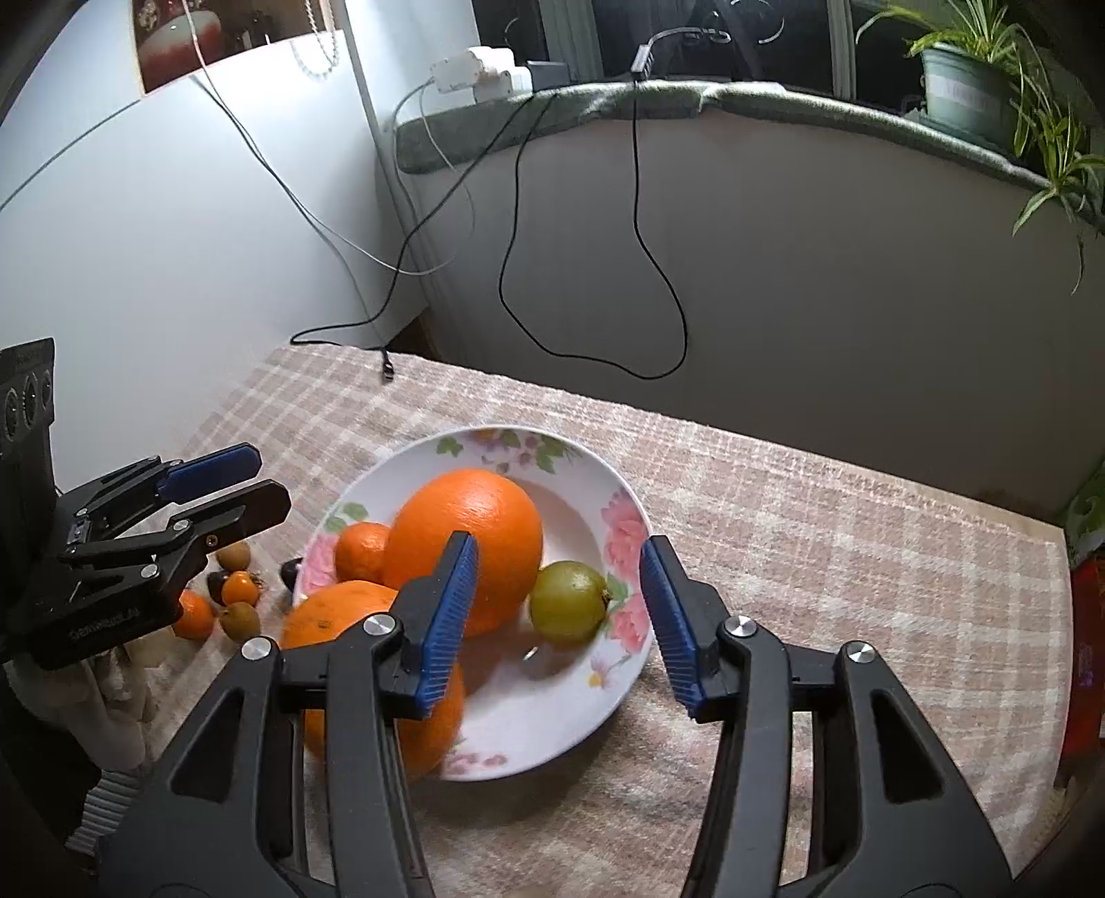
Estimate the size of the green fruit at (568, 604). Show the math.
Physical span ≈ 3.2 cm
Endpoints: (531, 589), (605, 619)
Span in pixels = √((605 − 531)² + (619 − 589)²) = 80 px
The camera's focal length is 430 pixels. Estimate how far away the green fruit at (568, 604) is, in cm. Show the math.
Depth = focal length × physical span / span in pixels = 430 × 3.2 / 80 = 17.2 cm
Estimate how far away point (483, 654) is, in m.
0.176
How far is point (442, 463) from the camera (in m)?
0.233
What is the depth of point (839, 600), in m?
0.164
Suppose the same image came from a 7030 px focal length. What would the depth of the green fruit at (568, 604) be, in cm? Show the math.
Depth = focal length × physical span / span in pixels = 7030 × 3.2 / 80 = 281.2 cm
